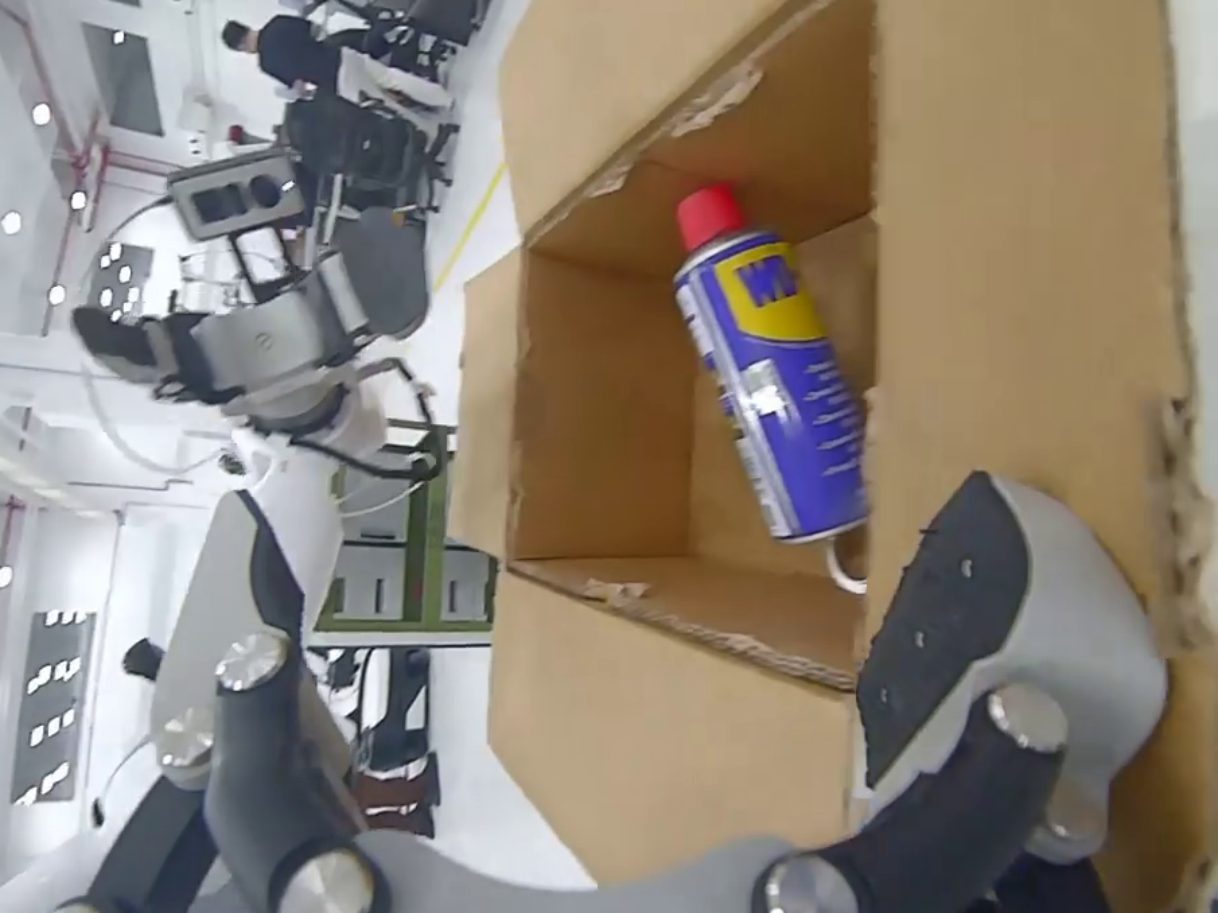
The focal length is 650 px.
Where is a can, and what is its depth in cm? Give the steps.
Position in the image: (774, 383)
Opposite edges: (702, 189), (842, 534)
Span in the image = √((842 - 702)² + (534 - 189)²) = 372 px
Real span ≈ 19.6 cm
Depth = focal length · real span / span in the image = 650 · 19.6 / 372 = 34.2 cm
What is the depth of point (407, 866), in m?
0.06
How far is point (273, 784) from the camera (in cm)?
6.8
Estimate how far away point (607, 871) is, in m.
0.29
